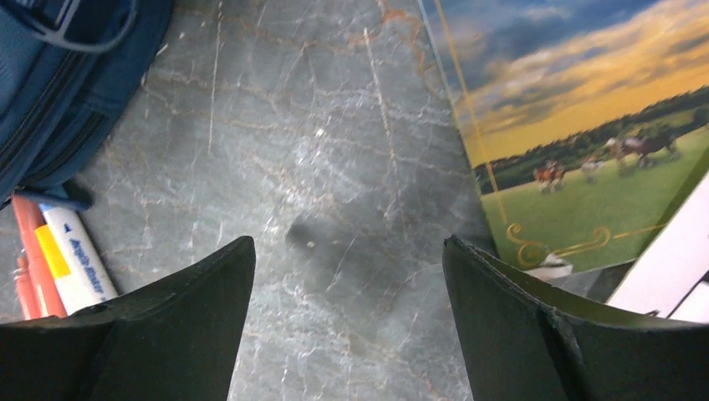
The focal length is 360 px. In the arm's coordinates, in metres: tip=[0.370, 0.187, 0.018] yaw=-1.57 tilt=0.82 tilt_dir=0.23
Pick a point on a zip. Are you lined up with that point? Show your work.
Zip: pixel (97, 119)
Going straight down, the gripper lands at: (356, 236)
Gap right in the image ~ -0.121 m
Gap up in the image ~ 0.053 m
Image right, in the arm's axes = (cos(yaw), sin(yaw)) = (cos(-1.57), sin(-1.57)) = (0.001, -1.000)
Image up, in the arm's axes = (-sin(yaw), cos(yaw)) = (1.000, 0.001)
Move = gap right * image right + gap up * image up = -0.121 * (0.001, -1.000) + 0.053 * (1.000, 0.001) = (0.053, 0.121) m
Goal = tip + move = (0.370, 0.187) + (0.053, 0.121) = (0.423, 0.308) m
Distance to move = sqrt(0.053**2 + 0.121**2) = 0.132 m
Lined up (within 0.02 m)? 0.132 >= 0.02, so no
